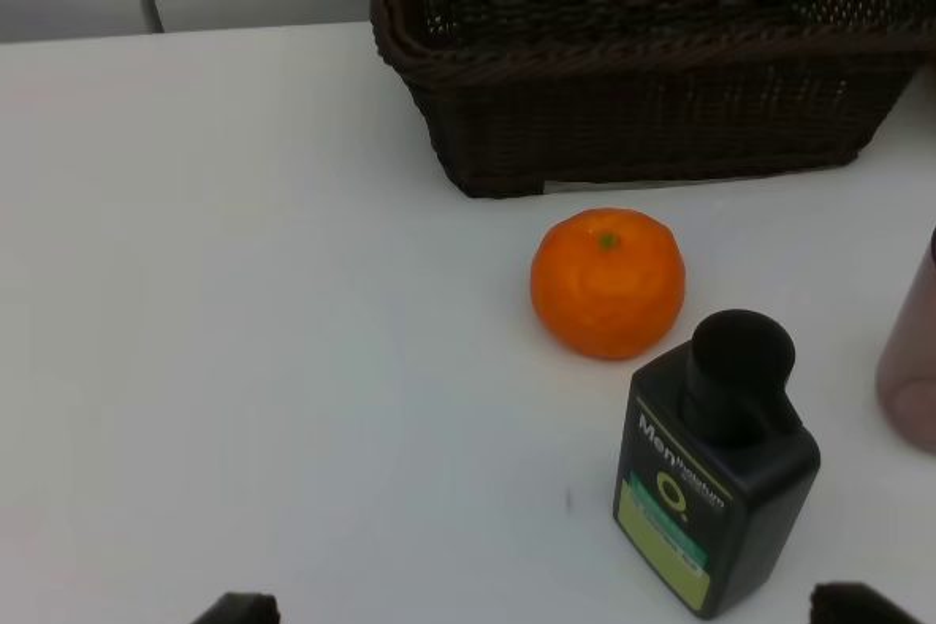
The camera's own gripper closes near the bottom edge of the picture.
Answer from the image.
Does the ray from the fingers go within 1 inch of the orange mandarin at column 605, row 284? no
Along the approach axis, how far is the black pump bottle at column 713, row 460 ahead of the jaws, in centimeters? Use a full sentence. Only counting the approach direction, the black pump bottle at column 713, row 460 is forward of the fingertip plane by 18.0 centimeters.
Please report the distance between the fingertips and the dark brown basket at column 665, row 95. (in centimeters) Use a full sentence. The dark brown basket at column 665, row 95 is located 40.7 centimeters from the end effector's fingertips.
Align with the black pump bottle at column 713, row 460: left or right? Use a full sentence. With the gripper as reference, the black pump bottle at column 713, row 460 sits to the right.
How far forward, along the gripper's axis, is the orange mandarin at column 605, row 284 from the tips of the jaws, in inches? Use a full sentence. The axial distance from the jaws to the orange mandarin at column 605, row 284 is 12.5 inches.
